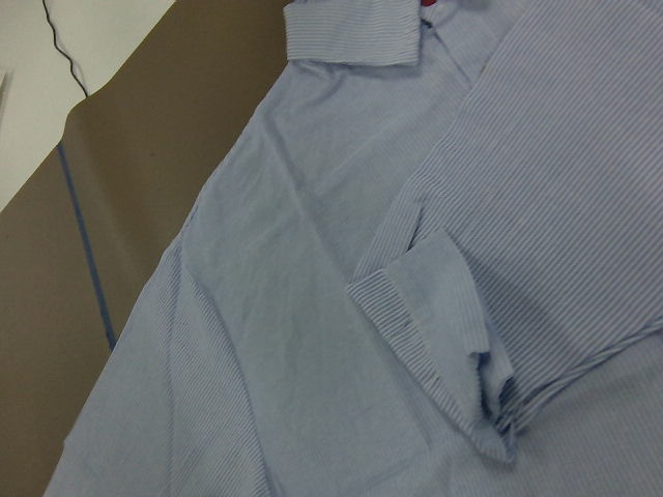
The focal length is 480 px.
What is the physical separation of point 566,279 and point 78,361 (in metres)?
0.44

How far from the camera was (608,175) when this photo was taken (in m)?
0.24

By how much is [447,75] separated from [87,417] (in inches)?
16.85

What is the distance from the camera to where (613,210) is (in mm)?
237

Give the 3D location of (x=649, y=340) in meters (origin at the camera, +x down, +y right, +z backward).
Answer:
(0.043, 0.145, -0.219)

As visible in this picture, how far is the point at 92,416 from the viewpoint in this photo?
0.44 m

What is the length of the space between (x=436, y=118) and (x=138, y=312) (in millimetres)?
301

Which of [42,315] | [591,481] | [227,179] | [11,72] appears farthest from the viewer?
[11,72]

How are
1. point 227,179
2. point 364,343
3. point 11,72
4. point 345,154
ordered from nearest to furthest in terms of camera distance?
1. point 364,343
2. point 345,154
3. point 227,179
4. point 11,72

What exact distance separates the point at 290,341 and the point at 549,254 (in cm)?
17.9

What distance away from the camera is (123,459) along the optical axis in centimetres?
41.3

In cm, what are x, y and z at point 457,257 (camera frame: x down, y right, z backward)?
(0.6, 7.2, -27.7)

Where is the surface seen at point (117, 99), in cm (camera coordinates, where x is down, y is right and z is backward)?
(-14.8, -21.7, -48.2)

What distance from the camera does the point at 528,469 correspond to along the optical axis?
9.69 inches

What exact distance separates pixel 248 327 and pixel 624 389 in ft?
0.80

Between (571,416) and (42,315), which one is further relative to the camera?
(42,315)

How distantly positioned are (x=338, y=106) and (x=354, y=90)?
0.052ft

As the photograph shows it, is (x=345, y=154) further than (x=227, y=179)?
No

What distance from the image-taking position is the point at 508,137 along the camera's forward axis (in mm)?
271

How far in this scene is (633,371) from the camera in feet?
0.72

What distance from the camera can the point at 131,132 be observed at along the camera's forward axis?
46.5 cm

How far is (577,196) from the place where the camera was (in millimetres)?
247
